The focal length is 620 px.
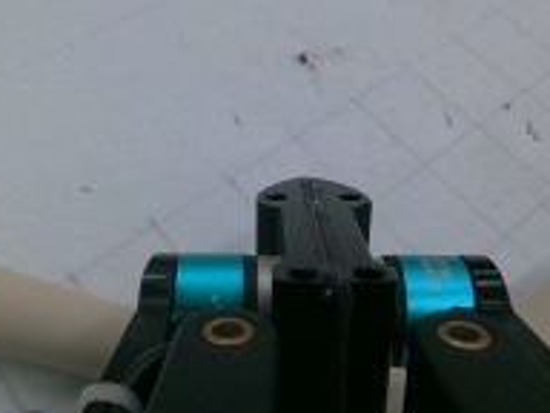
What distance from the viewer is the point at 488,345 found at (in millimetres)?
66

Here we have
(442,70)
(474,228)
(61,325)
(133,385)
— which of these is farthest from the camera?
(442,70)

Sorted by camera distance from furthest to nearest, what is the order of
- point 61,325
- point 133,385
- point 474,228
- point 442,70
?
point 442,70
point 474,228
point 61,325
point 133,385

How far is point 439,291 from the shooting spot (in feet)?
0.260

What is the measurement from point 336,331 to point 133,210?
0.227 feet

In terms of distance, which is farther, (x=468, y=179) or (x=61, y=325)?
(x=468, y=179)

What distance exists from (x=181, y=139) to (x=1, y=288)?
0.174ft

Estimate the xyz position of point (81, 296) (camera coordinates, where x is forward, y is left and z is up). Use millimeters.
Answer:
(109, 34, -16)

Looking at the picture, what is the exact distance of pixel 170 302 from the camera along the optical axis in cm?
7.6

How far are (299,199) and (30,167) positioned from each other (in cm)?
7.2

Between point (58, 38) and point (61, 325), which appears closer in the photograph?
point (61, 325)

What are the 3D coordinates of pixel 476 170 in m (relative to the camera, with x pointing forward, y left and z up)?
(0.147, -0.047, 0.008)

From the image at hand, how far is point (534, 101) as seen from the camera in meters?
0.161

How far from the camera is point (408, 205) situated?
0.456 ft

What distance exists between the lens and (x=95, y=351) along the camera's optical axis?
3.91 inches

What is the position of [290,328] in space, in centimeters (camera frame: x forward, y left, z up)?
(7.3, -0.2, -1.4)

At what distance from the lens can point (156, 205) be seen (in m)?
0.132

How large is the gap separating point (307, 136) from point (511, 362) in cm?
9.1

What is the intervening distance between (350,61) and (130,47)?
0.057 metres

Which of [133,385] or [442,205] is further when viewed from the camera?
[442,205]

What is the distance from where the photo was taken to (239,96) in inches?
5.96

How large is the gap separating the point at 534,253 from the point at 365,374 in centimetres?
7.6

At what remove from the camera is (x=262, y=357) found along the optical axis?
0.205 feet
